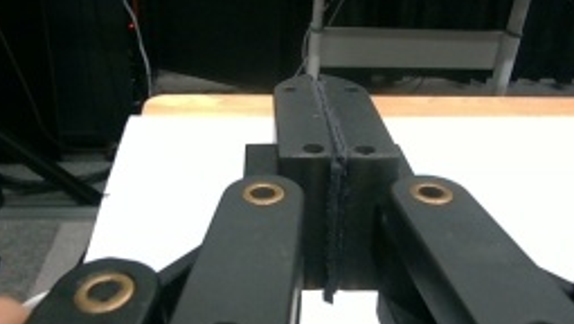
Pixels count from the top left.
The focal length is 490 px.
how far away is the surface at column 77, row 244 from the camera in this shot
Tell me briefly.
The surface at column 77, row 244 appears at a camera distance of 137.7 cm.

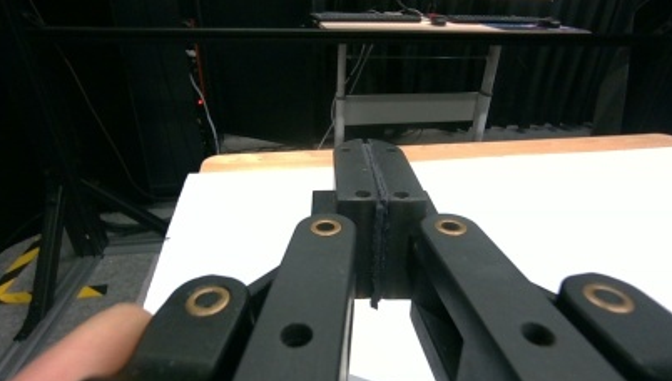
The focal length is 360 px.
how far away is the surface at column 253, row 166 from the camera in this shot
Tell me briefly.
The surface at column 253, row 166 appears at a camera distance of 50.2 cm.

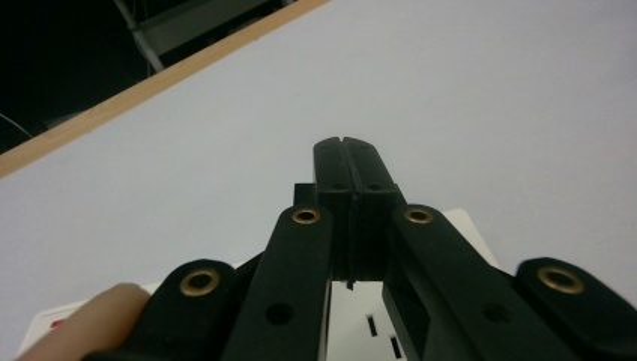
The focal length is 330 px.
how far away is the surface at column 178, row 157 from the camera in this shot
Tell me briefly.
The surface at column 178, row 157 appears at a camera distance of 26.6 cm.

